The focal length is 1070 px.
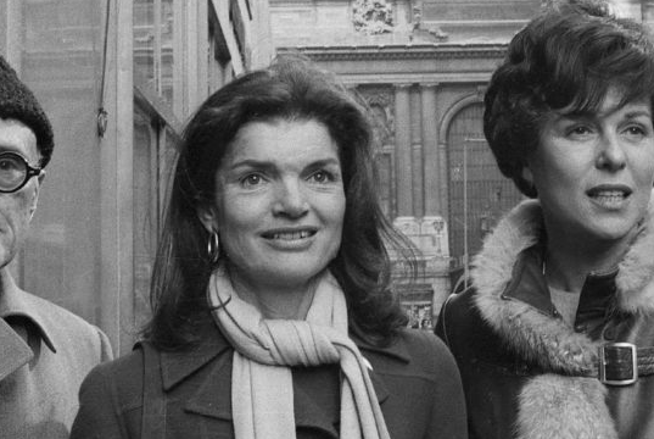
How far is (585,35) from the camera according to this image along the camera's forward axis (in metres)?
2.54

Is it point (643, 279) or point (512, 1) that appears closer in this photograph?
point (643, 279)

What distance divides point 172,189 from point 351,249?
43cm

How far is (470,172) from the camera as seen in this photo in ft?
153

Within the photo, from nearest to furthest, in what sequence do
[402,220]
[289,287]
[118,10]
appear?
[289,287]
[118,10]
[402,220]

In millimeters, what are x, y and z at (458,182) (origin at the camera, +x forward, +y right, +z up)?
(46660, 5778, 1630)

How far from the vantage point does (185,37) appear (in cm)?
928

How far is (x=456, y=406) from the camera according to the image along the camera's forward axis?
2.32 meters

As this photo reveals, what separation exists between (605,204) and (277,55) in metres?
0.86

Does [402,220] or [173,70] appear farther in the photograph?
[402,220]

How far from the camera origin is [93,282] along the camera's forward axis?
188 inches

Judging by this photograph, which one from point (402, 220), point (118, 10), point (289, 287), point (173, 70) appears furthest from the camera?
point (402, 220)

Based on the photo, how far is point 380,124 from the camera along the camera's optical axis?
2.57 meters

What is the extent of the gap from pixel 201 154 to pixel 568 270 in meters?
1.00

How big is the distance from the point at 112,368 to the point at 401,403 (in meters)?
0.60

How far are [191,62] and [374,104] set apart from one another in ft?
118

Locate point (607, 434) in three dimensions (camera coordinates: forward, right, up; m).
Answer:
(2.35, 0.62, -0.47)

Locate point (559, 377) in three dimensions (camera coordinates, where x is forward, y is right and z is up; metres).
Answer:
(2.46, 0.54, -0.36)

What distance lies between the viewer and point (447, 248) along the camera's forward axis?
45623 millimetres

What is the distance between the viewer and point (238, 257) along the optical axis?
2.27 metres

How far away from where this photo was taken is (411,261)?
2433 mm

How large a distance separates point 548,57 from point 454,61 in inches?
1730

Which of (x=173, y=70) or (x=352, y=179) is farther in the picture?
(x=173, y=70)
